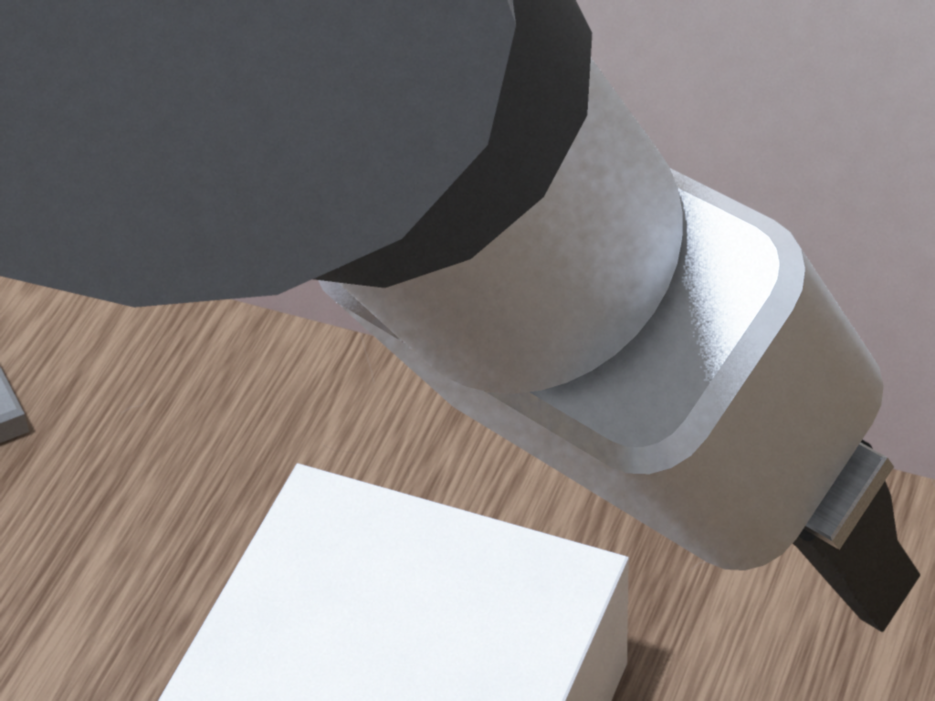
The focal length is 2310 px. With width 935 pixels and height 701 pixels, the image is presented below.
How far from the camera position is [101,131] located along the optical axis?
10.44 inches

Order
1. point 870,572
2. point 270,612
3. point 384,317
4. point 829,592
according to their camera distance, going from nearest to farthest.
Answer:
point 384,317 < point 870,572 < point 270,612 < point 829,592

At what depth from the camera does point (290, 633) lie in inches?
28.41

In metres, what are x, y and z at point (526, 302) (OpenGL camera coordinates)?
(0.009, 0.007, -0.352)

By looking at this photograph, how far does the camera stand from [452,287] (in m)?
0.344

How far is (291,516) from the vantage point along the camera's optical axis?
29.70 inches

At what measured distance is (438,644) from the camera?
0.716 meters

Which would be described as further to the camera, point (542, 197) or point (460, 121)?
point (542, 197)

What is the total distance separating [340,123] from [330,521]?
493 millimetres

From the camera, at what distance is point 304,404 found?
2.850 feet

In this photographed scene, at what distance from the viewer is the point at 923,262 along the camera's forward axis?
105.3 cm

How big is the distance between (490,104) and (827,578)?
233 mm

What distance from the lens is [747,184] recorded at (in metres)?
1.060

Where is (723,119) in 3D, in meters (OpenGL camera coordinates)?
(0.115, 0.104, -1.038)

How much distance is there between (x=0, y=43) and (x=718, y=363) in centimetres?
15.2

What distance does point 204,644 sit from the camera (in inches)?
28.35

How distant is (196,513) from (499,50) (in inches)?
23.20

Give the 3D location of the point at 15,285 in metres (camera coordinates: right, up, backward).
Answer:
(-0.180, 0.026, -0.919)

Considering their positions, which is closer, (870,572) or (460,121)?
(460,121)

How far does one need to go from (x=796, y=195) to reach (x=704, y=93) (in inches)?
2.62

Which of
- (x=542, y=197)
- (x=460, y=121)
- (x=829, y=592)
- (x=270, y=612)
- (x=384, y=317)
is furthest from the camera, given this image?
(x=829, y=592)

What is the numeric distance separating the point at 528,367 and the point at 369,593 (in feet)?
1.216
